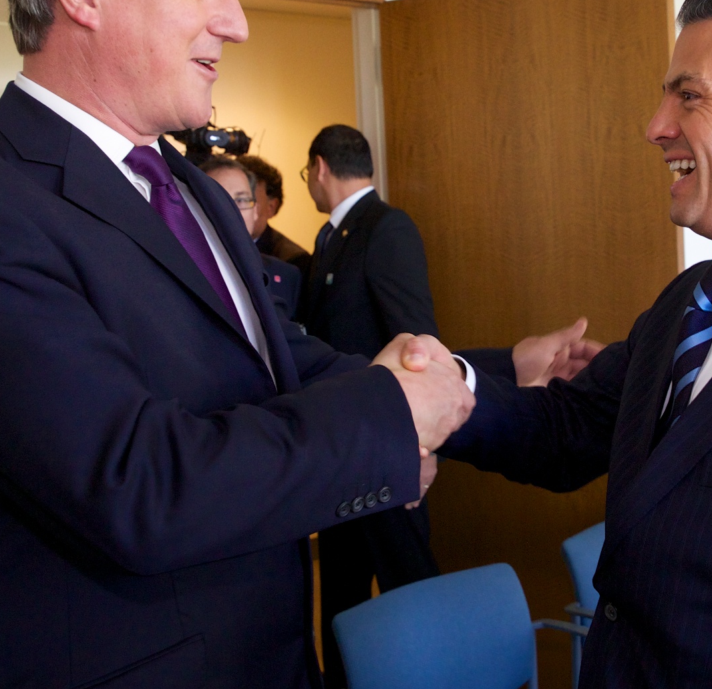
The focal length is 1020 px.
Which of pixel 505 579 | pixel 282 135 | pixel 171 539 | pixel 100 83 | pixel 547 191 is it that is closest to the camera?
pixel 171 539

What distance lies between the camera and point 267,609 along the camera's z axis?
1303 mm

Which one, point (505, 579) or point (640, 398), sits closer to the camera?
point (640, 398)

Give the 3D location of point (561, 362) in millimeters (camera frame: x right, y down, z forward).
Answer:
(420, 37, 2063)

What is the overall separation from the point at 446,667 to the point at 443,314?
1.97 m

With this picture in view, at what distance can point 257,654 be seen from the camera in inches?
50.4

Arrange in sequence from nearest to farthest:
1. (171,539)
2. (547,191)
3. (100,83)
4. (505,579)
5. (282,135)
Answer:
(171,539), (100,83), (505,579), (547,191), (282,135)

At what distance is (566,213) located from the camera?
3.65 m

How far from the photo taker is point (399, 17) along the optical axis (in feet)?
14.1

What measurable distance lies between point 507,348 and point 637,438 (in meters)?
0.79

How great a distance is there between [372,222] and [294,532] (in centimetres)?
278

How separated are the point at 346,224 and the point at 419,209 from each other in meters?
0.40

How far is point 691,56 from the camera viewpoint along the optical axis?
141cm

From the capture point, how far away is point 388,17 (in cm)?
437

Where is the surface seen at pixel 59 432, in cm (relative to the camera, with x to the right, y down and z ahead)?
(-30, 9, 106)

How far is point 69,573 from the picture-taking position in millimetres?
1163

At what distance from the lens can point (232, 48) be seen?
7.12m

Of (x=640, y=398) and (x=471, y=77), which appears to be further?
(x=471, y=77)

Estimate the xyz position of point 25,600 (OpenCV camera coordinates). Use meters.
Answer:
(-0.36, 0.28, 1.16)

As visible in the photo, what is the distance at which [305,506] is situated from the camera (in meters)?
1.14

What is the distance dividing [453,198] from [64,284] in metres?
3.10

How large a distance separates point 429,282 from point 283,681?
2945 mm
